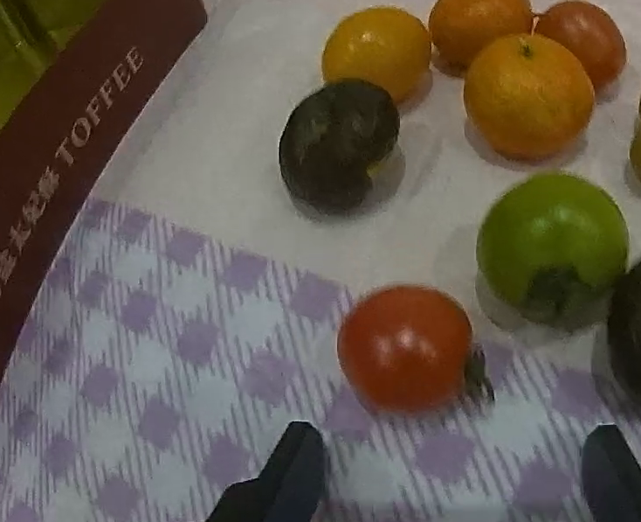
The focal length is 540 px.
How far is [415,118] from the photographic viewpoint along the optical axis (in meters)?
0.18

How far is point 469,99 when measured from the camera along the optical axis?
0.15 meters

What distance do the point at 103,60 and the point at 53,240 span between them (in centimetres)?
7.2

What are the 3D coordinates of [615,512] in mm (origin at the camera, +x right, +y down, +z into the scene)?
(53, 47, 82)

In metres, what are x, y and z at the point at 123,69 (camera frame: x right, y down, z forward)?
(-0.087, -0.079, 0.209)

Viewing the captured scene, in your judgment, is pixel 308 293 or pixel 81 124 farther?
pixel 81 124

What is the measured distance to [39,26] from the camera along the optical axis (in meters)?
0.30

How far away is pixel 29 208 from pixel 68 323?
4.5cm

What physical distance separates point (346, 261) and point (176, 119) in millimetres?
105

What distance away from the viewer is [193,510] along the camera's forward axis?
0.429ft

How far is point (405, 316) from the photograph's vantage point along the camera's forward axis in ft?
0.38

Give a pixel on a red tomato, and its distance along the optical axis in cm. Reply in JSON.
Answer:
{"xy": [404, 345], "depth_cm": 11.4}

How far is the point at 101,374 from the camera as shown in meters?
0.16

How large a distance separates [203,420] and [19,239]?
0.10 meters

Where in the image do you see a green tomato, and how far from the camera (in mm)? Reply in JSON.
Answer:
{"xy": [552, 244], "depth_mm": 111}

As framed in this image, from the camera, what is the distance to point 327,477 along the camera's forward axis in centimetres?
12.7

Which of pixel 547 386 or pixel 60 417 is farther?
pixel 60 417

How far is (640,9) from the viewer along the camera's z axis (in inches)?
7.52

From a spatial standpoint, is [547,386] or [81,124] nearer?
[547,386]
